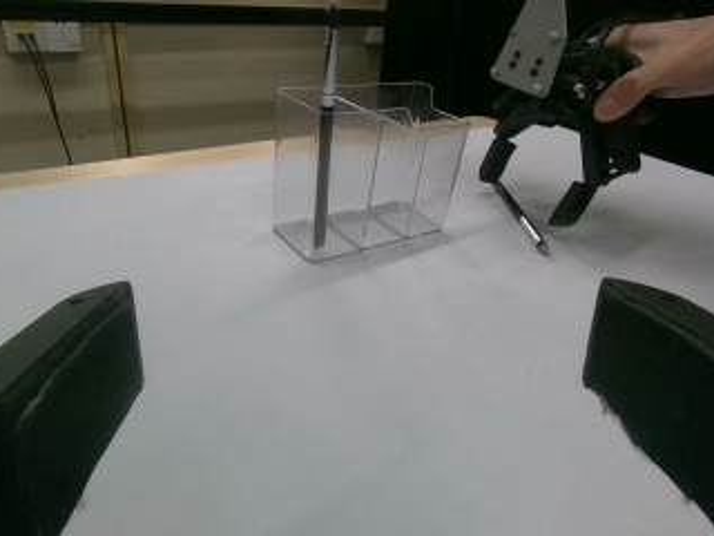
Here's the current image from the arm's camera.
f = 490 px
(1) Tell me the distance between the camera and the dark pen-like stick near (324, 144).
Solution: approximately 0.281 metres
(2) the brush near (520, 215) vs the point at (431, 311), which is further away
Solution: the brush near (520, 215)
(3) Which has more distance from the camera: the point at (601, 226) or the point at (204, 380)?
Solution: the point at (601, 226)
